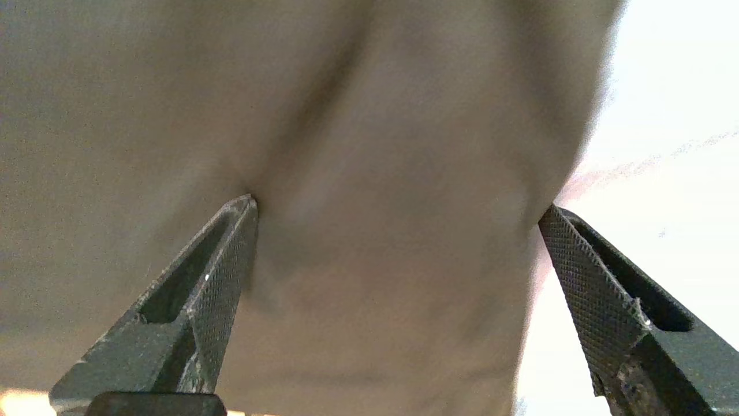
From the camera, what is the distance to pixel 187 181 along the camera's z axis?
148 millimetres

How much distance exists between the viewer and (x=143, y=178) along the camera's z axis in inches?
5.78
